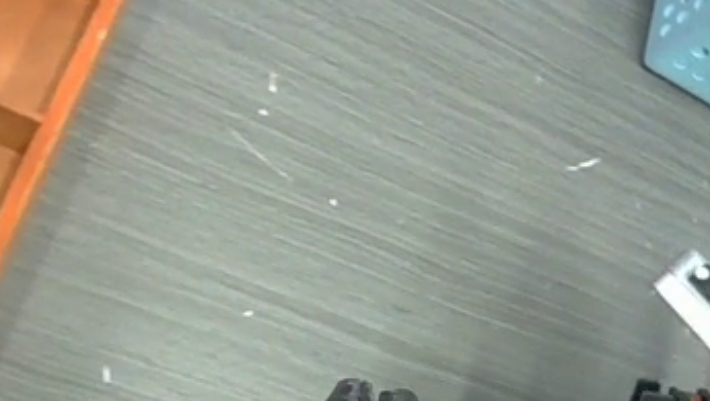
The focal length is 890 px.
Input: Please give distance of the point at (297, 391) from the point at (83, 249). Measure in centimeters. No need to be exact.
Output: 11 cm.
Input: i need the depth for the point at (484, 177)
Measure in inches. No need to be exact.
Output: 19 in.
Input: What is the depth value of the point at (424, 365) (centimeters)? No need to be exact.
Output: 44 cm.
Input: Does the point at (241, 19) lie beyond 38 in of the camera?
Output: No.
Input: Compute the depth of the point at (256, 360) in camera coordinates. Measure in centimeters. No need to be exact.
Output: 41 cm.
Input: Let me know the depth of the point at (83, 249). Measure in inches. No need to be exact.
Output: 15 in.
